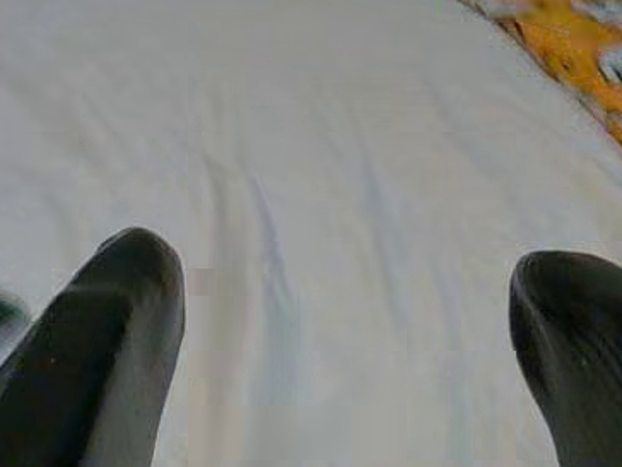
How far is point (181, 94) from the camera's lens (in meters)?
0.582

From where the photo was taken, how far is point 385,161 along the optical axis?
20.42 inches

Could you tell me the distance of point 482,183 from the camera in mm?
505

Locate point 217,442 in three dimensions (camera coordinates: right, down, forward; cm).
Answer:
(-3.9, 8.5, 28.7)

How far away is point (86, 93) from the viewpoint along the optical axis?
0.561 meters

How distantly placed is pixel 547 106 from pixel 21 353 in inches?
25.32

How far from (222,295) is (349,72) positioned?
0.376 m

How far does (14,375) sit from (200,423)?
0.236 metres

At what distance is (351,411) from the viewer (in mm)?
309

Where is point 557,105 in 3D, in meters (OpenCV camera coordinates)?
(0.233, -0.121, 0.655)

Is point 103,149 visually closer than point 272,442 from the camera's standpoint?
No

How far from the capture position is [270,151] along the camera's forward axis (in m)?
0.511

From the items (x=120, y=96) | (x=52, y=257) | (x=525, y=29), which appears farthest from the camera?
(x=525, y=29)

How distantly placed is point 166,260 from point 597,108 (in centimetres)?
62.7

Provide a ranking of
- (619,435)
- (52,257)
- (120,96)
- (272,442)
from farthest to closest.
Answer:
(120,96)
(52,257)
(272,442)
(619,435)

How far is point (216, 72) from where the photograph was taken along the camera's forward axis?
634mm

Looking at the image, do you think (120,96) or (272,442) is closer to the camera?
(272,442)

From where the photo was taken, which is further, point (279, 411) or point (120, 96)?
point (120, 96)

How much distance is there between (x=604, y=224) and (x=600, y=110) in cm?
21.2

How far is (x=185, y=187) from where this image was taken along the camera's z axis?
45.0cm

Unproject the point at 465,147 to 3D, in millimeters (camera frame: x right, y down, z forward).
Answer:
(123, -68, 554)

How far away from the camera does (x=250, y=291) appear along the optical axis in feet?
1.201
